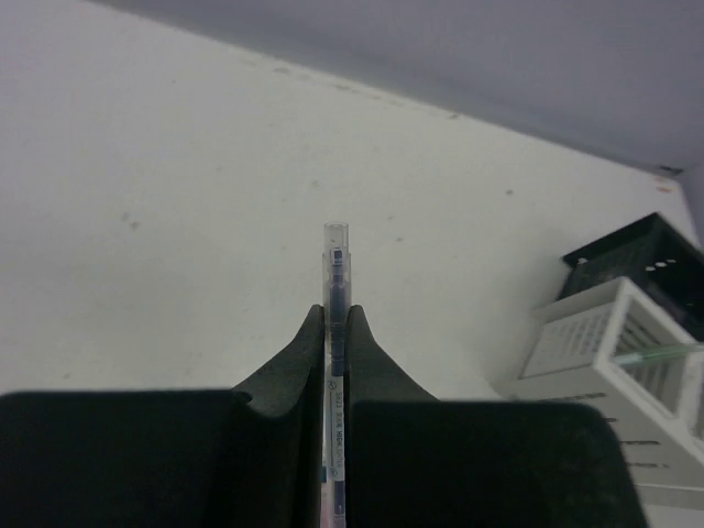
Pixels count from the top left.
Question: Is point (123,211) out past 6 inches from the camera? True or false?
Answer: True

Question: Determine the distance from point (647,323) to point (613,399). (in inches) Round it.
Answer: Roughly 4 inches

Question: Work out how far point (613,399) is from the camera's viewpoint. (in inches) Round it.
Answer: Roughly 14 inches

